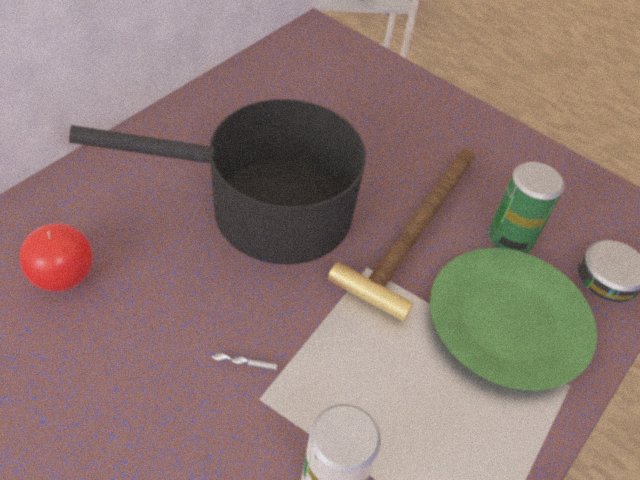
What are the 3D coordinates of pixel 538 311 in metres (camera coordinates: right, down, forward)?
(0.282, 0.092, 0.884)

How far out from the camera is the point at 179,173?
987 millimetres

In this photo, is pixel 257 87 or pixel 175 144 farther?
pixel 257 87

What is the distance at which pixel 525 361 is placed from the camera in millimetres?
834

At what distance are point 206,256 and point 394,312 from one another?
0.839 feet

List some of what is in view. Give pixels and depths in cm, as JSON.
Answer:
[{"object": "hammer", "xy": [401, 247], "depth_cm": 90.3}, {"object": "plate", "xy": [513, 319], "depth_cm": 87.2}]

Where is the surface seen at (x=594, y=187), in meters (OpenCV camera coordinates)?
(0.420, -0.080, 1.046)

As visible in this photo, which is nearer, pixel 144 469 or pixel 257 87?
pixel 144 469

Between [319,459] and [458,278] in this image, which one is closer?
[319,459]

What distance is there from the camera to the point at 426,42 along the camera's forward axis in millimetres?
2433

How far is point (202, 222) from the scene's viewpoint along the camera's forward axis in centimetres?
93.3

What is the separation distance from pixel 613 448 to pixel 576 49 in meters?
1.538

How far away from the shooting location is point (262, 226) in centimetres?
84.3

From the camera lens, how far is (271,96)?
111.3cm

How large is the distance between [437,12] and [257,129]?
1.826 m

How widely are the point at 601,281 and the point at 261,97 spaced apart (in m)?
0.585

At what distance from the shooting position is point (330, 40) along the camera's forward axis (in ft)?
4.020

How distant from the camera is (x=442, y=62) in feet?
7.762
